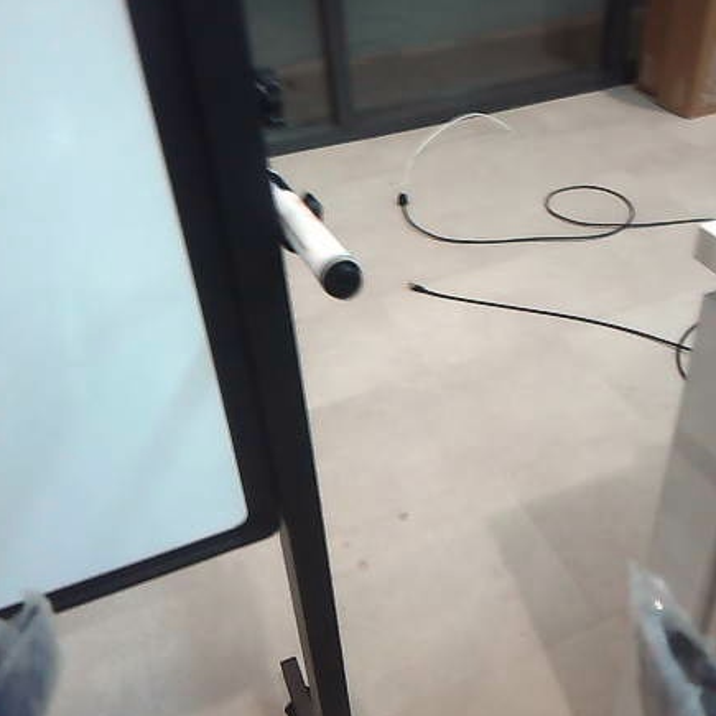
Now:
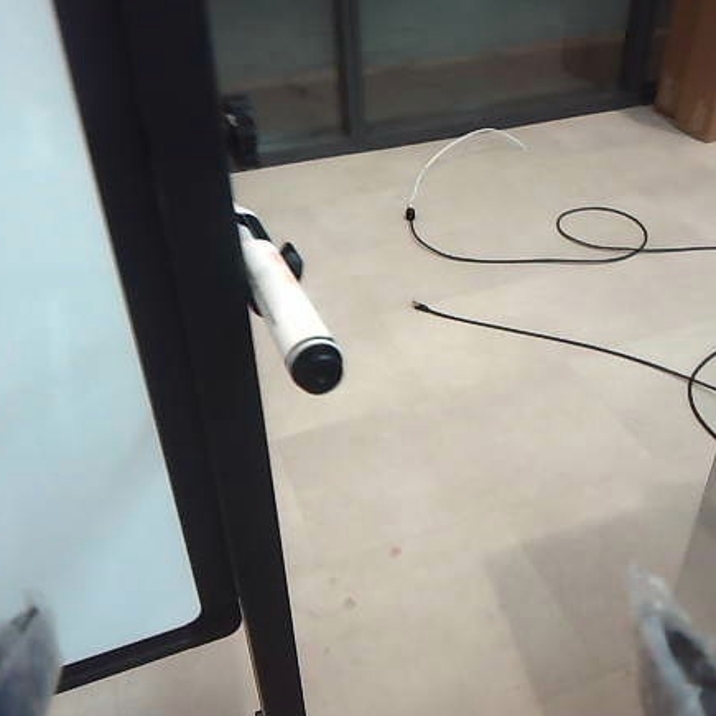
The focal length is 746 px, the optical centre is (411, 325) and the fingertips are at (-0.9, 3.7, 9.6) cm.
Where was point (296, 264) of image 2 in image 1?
[317, 209]
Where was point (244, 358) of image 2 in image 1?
[279, 285]
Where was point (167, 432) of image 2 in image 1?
[218, 351]
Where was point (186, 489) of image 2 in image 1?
[235, 404]
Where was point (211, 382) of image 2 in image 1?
[254, 307]
